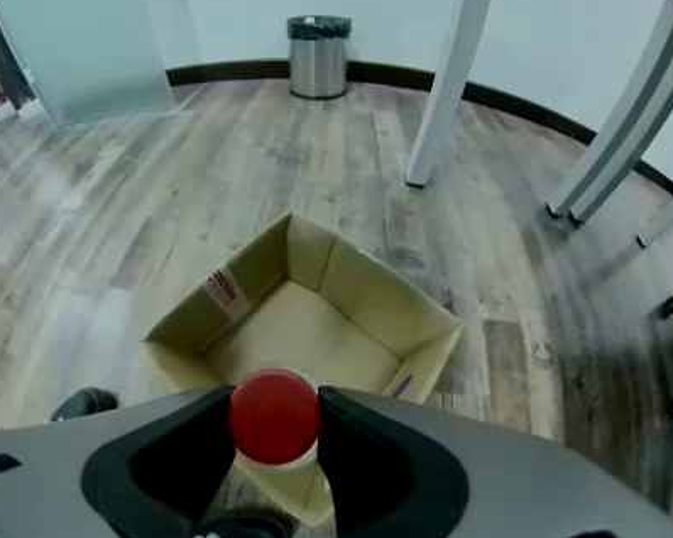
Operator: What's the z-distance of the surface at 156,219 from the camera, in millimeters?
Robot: 532 millimeters.
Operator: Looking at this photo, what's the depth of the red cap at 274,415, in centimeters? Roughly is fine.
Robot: 9 centimeters.
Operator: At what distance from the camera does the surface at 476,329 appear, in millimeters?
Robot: 492 millimeters.
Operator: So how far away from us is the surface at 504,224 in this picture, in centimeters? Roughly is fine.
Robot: 65 centimeters.
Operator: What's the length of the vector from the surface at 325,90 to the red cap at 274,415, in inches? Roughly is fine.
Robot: 43 inches.
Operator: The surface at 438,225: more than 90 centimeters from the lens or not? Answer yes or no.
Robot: No.
